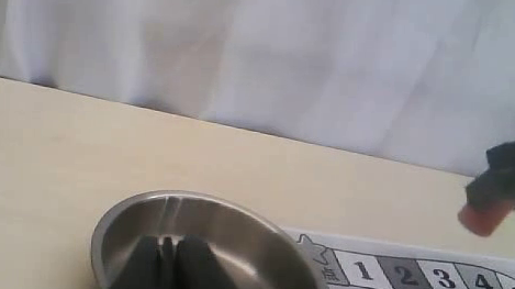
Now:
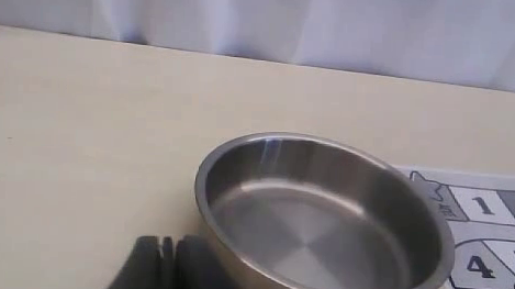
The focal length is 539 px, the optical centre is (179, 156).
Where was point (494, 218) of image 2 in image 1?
[372, 283]
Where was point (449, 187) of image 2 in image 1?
[334, 251]
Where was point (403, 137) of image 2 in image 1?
[296, 199]
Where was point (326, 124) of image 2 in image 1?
[227, 182]
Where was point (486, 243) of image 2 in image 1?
out of view
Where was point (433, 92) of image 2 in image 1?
[325, 156]
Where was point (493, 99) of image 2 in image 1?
[377, 166]
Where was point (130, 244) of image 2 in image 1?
out of view
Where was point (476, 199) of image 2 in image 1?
[357, 264]
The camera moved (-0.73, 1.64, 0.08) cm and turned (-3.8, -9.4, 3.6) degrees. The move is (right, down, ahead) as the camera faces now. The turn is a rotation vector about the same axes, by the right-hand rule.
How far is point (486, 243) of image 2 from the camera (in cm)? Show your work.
In image 1: out of view, so can't triangulate
Depth ≈ 43.7 cm
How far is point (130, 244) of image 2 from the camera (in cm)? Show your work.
In image 1: out of view, so can't triangulate
Depth ≈ 38.5 cm
